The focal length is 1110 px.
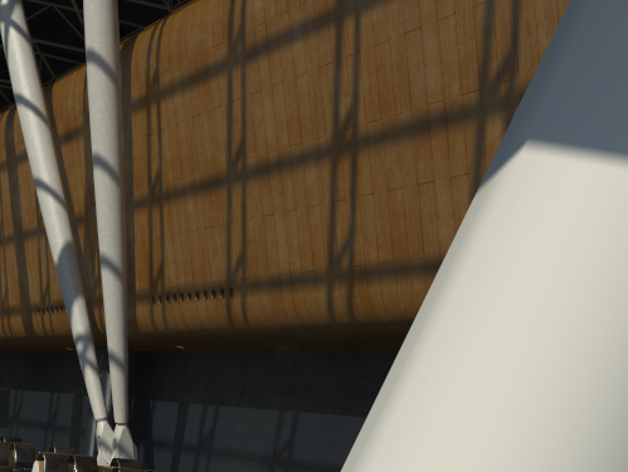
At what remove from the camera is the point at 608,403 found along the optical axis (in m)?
0.45

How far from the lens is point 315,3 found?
48.9 feet

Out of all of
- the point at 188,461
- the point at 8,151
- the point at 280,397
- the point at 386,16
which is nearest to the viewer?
the point at 386,16

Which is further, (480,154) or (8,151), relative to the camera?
(8,151)

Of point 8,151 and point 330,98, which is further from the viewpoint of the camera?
point 8,151

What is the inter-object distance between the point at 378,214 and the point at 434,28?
2.31 metres

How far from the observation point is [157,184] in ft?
61.9

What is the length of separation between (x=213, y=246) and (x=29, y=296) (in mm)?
8470

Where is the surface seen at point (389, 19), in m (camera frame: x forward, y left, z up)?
(13.71, -0.86, 2.48)

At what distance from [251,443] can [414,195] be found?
24.9 feet

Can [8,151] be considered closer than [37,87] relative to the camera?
No

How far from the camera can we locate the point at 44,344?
25.2 metres

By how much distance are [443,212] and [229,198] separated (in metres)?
4.77

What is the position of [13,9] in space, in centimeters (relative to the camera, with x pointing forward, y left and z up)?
(2221, 588, 438)

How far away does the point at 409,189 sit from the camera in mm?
13569

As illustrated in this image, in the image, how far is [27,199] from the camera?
24.0m

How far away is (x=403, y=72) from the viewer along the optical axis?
534 inches

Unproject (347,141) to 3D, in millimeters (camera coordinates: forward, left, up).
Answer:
(14503, -413, 1162)

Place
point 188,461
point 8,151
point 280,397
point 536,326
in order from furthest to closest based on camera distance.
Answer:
1. point 8,151
2. point 188,461
3. point 280,397
4. point 536,326

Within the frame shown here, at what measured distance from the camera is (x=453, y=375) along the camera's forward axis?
0.46m

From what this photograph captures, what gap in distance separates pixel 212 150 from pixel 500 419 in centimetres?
1701

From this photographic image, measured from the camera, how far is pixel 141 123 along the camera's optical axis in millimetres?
19203

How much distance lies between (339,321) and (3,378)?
61.2 ft
